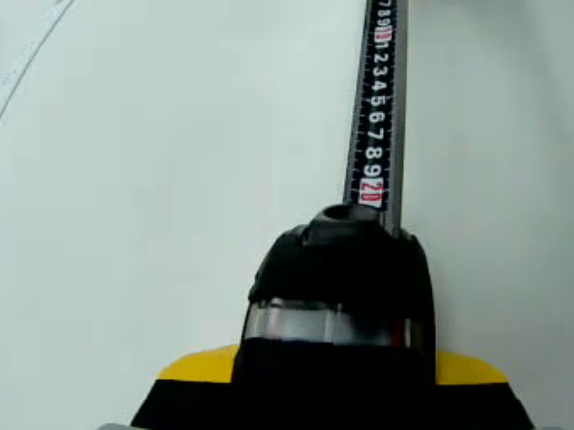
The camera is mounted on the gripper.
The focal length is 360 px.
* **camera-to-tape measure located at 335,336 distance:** 69 millimetres
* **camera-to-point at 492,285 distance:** 136 millimetres
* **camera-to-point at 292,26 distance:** 213 millimetres
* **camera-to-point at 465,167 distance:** 156 millimetres
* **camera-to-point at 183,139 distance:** 198 millimetres
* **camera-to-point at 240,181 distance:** 180 millimetres
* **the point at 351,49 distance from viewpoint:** 196 millimetres
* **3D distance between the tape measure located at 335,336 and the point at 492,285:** 104 millimetres
